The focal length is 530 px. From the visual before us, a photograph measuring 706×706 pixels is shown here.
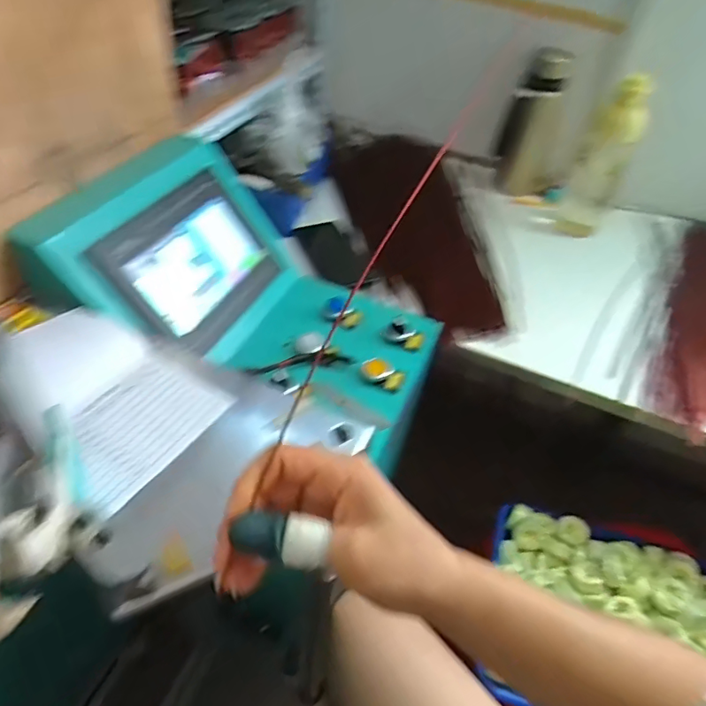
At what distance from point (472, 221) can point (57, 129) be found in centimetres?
65.5

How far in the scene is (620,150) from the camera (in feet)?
2.677

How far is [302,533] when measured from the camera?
27.1 cm

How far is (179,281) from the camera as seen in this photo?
0.665 m

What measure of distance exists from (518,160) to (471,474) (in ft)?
2.434

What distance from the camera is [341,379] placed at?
0.591 meters

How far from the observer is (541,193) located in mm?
1017

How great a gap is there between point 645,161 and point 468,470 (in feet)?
2.550

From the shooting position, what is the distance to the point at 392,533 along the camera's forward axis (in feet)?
0.916

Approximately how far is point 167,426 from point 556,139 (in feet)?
2.733

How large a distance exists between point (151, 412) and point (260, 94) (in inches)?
23.18

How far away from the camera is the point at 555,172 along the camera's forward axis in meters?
0.968

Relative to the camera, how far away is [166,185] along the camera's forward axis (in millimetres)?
584

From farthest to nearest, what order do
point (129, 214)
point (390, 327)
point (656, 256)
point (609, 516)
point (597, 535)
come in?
point (609, 516)
point (656, 256)
point (597, 535)
point (390, 327)
point (129, 214)

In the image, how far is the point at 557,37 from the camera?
35.86 inches

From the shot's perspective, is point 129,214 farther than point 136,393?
Yes

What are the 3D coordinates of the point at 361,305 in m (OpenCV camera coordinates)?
(0.011, -0.061, 0.690)

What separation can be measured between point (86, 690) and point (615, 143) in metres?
1.245

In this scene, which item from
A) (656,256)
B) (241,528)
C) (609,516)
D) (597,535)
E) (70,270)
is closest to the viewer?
(241,528)

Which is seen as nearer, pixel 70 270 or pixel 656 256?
pixel 70 270

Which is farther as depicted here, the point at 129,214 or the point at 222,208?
the point at 222,208

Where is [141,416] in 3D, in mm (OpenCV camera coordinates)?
(-168, 50, 424)

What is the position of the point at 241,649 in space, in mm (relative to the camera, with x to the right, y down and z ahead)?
(-222, 593, 1066)
